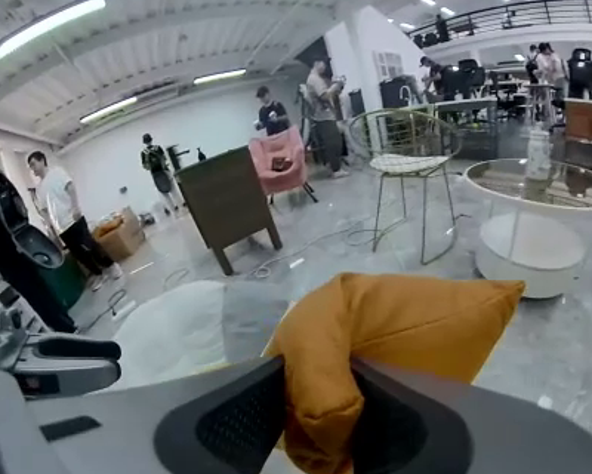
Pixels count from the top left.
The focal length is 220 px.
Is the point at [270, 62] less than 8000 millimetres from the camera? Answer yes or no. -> yes
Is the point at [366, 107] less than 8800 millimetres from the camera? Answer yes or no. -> yes
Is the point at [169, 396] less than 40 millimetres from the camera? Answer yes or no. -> no
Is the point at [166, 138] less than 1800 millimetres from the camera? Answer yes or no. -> no
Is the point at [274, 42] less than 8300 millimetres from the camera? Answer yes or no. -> yes
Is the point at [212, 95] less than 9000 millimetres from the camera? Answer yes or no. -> yes
